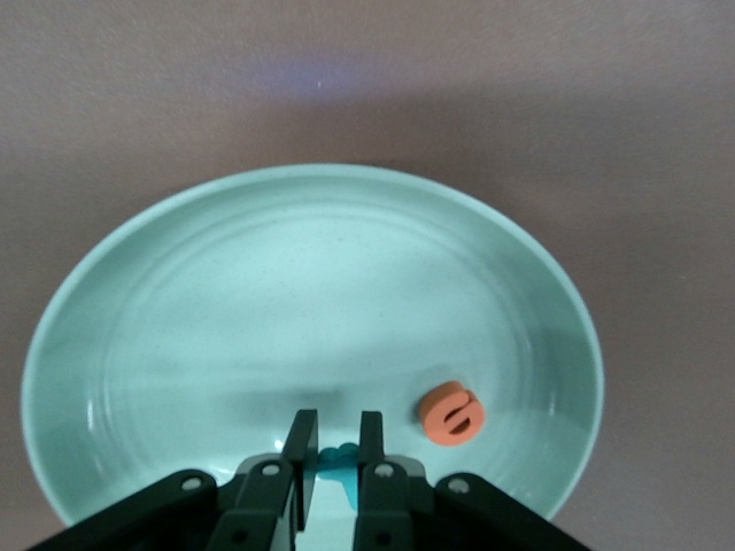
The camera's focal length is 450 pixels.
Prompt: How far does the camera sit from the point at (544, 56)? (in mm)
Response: 140 millimetres

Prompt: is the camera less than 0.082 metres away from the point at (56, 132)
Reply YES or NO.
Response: NO

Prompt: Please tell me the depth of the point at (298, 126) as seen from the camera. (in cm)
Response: 14.1 centimetres

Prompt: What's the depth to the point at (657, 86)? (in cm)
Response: 14.7 centimetres

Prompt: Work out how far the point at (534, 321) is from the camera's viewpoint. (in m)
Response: 0.163 metres

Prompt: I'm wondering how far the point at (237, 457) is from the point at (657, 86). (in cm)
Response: 20.7 centimetres

